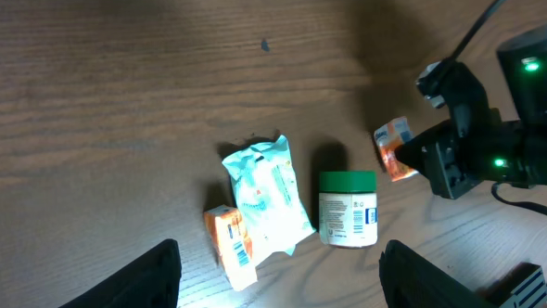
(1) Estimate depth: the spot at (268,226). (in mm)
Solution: The depth is 328 millimetres.
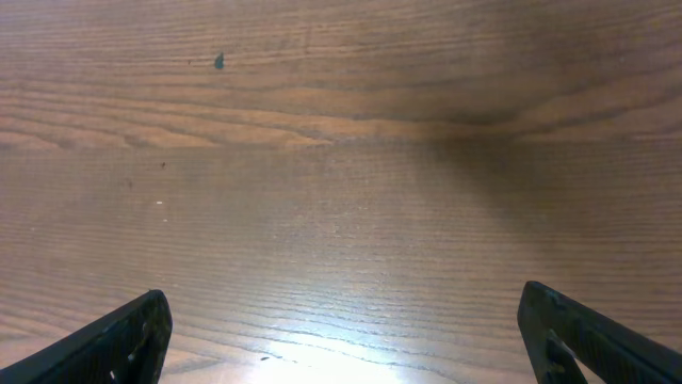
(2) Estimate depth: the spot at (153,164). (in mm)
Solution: The depth is 323 millimetres.
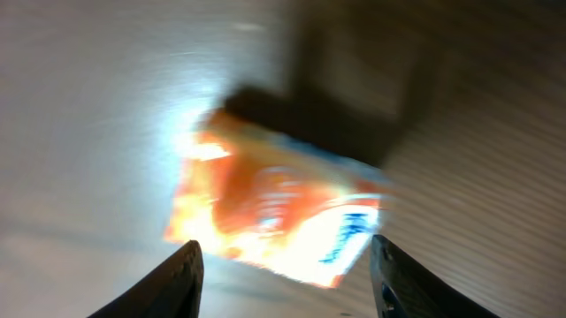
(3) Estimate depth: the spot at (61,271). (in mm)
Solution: The depth is 171 millimetres.
